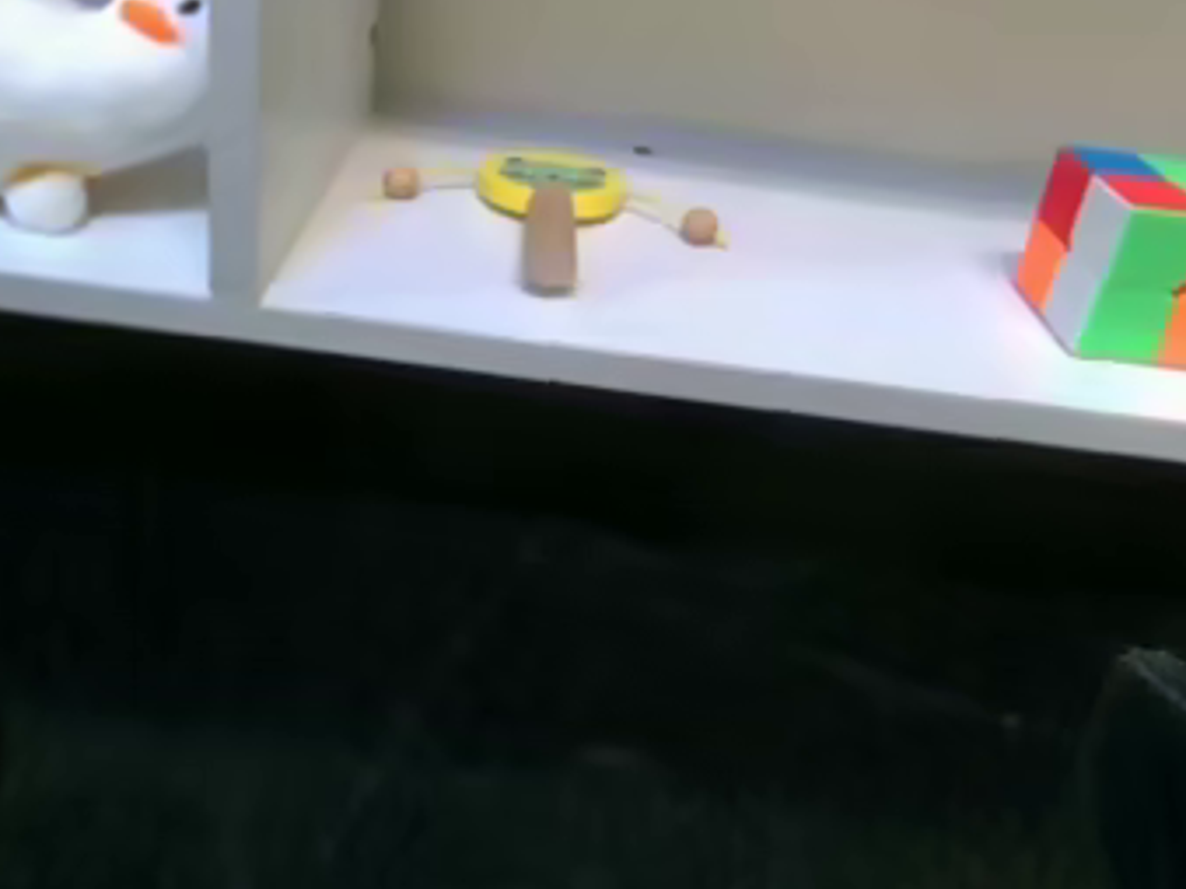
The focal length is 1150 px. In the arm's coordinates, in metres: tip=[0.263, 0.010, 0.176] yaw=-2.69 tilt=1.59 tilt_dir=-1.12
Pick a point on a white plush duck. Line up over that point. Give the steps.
White plush duck: at (8, 68)
Spot straight below the gripper: below the image
Gap right in the image ≈ -0.150 m
Gap up in the image ≈ 0.232 m
Image right, in the arm's axes = (cos(yaw), sin(yaw)) = (cos(-2.69), sin(-2.69)) = (-0.900, -0.436)
Image up, in the arm's axes = (-sin(yaw), cos(yaw)) = (0.436, -0.900)
Move = gap right · image right + gap up · image up = -0.150 · (-0.900, -0.436) + 0.232 · (0.436, -0.900) = (0.236, -0.143) m
New position = tip + move = (0.263, 0.010) + (0.236, -0.143) = (0.499, -0.133) m
Length of the move = √(0.236² + (-0.143)²) = 0.276 m
Lined up already (within 0.02 m)? 0.276 ≥ 0.02, so no
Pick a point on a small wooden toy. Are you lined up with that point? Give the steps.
Small wooden toy: at (551, 204)
Spot straight below the gripper: below the image
Gap right in the image ≈ 0.003 m
Gap up in the image ≈ 0.262 m
Image right, in the arm's axes = (cos(yaw), sin(yaw)) = (cos(-2.69), sin(-2.69)) = (-0.900, -0.436)
Image up, in the arm's axes = (-sin(yaw), cos(yaw)) = (0.436, -0.900)
Move = gap right · image right + gap up · image up = 0.003 · (-0.900, -0.436) + 0.262 · (0.436, -0.900) = (0.112, -0.237) m
New position = tip + move = (0.263, 0.010) + (0.112, -0.237) = (0.375, -0.227) m
Length of the move = √(0.112² + (-0.237)²) = 0.262 m
Lined up (within 0.02 m)? 0.262 ≥ 0.02, so no
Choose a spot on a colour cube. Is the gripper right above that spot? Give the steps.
Colour cube: at (1152, 257)
Spot straight below the gripper: below the image
Gap right in the image ≈ 0.173 m
Gap up in the image ≈ 0.222 m
Image right, in the arm's axes = (cos(yaw), sin(yaw)) = (cos(-2.69), sin(-2.69)) = (-0.900, -0.436)
Image up, in the arm's axes = (-sin(yaw), cos(yaw)) = (0.436, -0.900)
Move = gap right · image right + gap up · image up = 0.173 · (-0.900, -0.436) + 0.222 · (0.436, -0.900) = (-0.059, -0.275) m
New position = tip + move = (0.263, 0.010) + (-0.059, -0.275) = (0.204, -0.265) m
Length of the move = √((-0.059)² + (-0.275)²) = 0.281 m
Lined up (within 0.02 m)? 0.281 ≥ 0.02, so no
